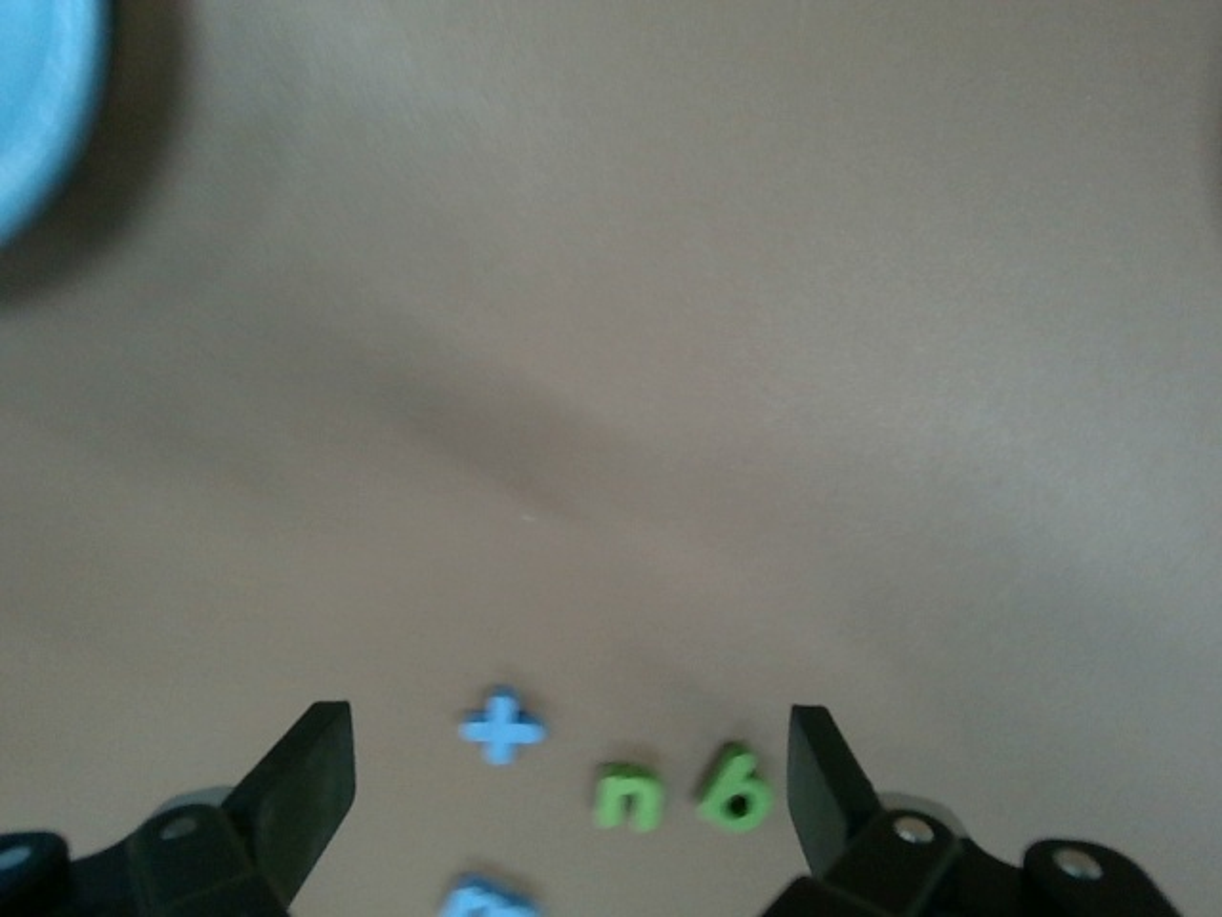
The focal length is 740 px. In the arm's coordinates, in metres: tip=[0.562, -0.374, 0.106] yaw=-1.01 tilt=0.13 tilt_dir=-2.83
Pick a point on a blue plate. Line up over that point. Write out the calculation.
Blue plate: pixel (52, 39)
Where the gripper would land: (598, 571)
Gap right in the image ≈ -0.162 m
Gap up in the image ≈ 0.177 m
Image right, in the arm's axes = (cos(yaw), sin(yaw)) = (cos(-1.01), sin(-1.01)) = (0.532, -0.847)
Image up, in the arm's axes = (-sin(yaw), cos(yaw)) = (0.847, 0.532)
Move = gap right · image right + gap up · image up = -0.162 · (0.532, -0.847) + 0.177 · (0.847, 0.532) = (0.064, 0.231) m
Target = tip + move = (0.562, -0.374) + (0.064, 0.231) = (0.626, -0.143) m
Distance to move = √(0.064² + 0.231²) = 0.240 m
Lined up before moving (within 0.02 m)? 0.240 ≥ 0.02, so no
